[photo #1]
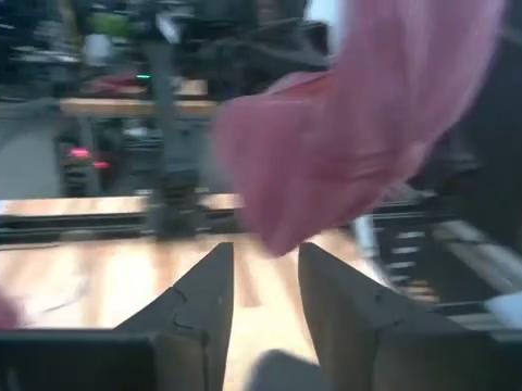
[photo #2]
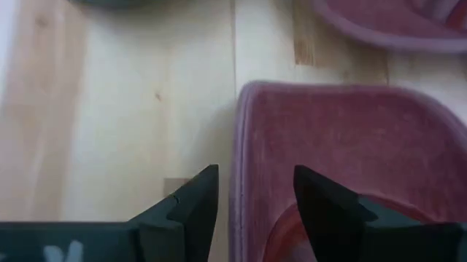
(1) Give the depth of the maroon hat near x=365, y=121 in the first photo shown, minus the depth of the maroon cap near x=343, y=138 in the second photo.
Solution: -3.1 cm.
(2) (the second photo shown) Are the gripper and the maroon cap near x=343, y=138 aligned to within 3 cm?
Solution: No.
